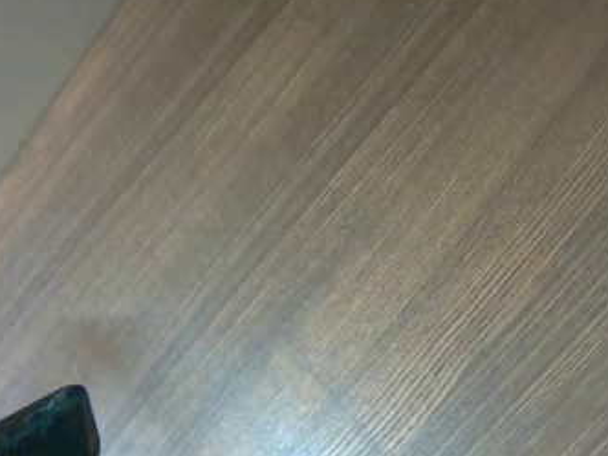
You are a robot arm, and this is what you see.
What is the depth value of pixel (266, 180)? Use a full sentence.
The depth of pixel (266, 180) is 40.8 centimeters.

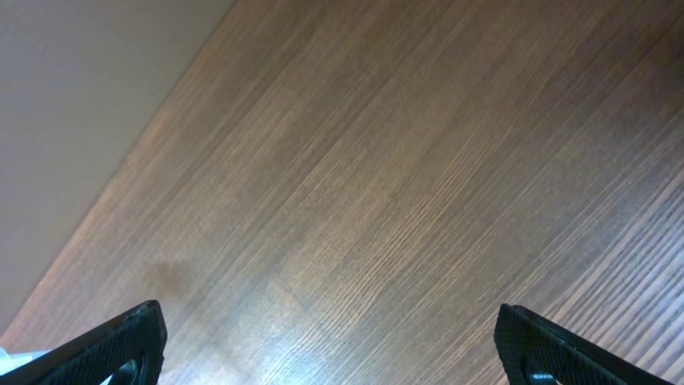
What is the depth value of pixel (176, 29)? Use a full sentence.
The depth of pixel (176, 29) is 43.8 centimeters.

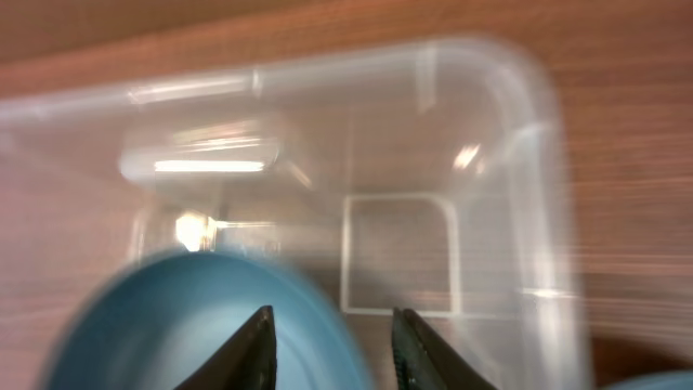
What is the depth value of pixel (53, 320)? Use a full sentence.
The depth of pixel (53, 320) is 28.4 centimeters.

